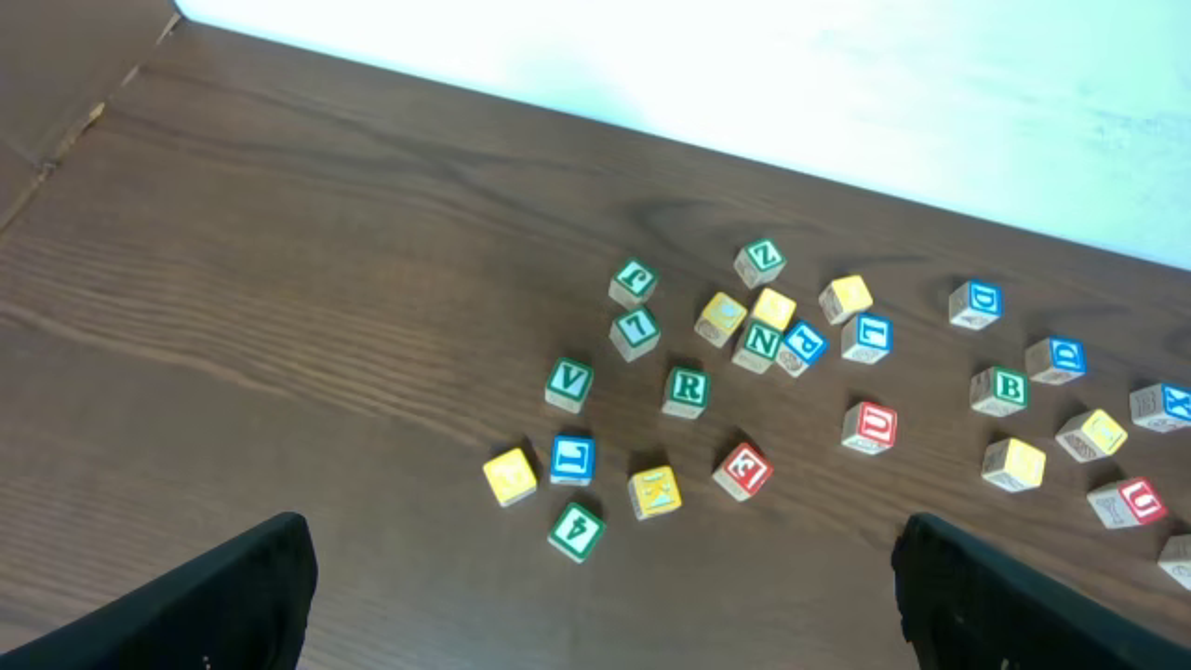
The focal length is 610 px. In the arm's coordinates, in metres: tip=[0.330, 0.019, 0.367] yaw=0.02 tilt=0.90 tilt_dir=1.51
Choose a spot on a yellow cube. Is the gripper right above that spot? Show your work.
Yellow cube: pixel (507, 471)
Where the gripper would land: (540, 604)
Error right in the image ≈ -0.030 m
Error up in the image ≈ 0.088 m
Image right, in the arm's axes = (cos(yaw), sin(yaw)) = (cos(0.02), sin(0.02)) = (1.000, 0.020)
Image up, in the arm's axes = (-sin(yaw), cos(yaw)) = (-0.020, 1.000)
Move = error right × image right + error up × image up = -0.030 × (1.000, 0.020) + 0.088 × (-0.020, 1.000) = (-0.032, 0.087) m
Goal = tip + move = (0.330, 0.019) + (-0.032, 0.087) = (0.298, 0.106) m
Distance to move = √((-0.032)² + 0.087²) = 0.093 m
Lined up (within 0.02 m)? 0.093 ≥ 0.02, so no
